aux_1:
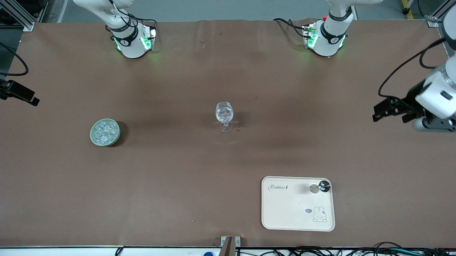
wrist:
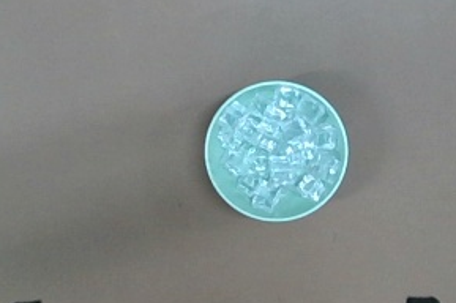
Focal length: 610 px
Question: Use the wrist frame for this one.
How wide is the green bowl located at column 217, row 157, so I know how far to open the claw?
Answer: ~13.7 centimetres

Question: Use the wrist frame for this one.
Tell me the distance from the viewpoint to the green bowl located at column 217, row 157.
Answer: ~58.6 centimetres

